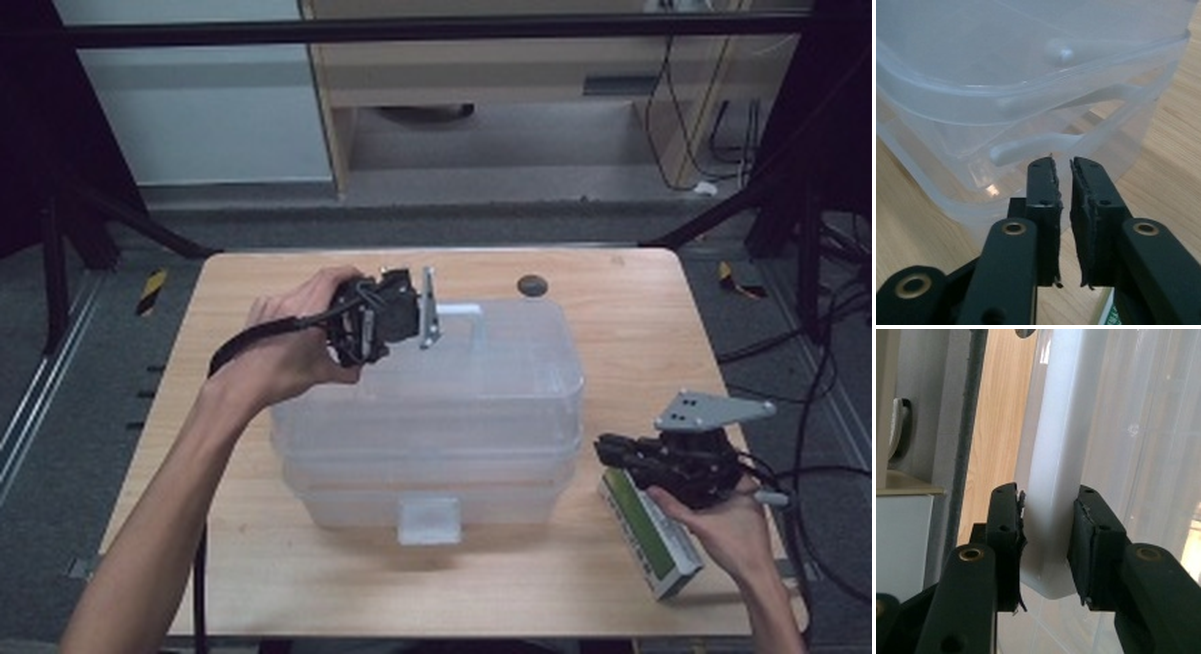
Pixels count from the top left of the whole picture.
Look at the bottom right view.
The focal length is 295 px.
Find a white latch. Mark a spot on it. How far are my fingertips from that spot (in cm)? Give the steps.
Where the fingertips would meet: at (1036, 510), depth: about 11.4 cm
White latch: at (1048, 512), depth: about 9.5 cm
Forward = object depth - fingertip depth = 9.5 - 11.4 = -1.9 cm
Right of the fingertips: about 0.2 cm
Down from the fingertips: about 0.0 cm
Straight-line distance = sqrt(forward^2 + right^2 + down^2) = sqrt((-1.9)^2 + 0.2^2 + 0.0^2) = 1.9 cm
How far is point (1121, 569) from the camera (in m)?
0.072
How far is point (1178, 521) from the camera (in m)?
0.289
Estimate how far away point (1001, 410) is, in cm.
46.2
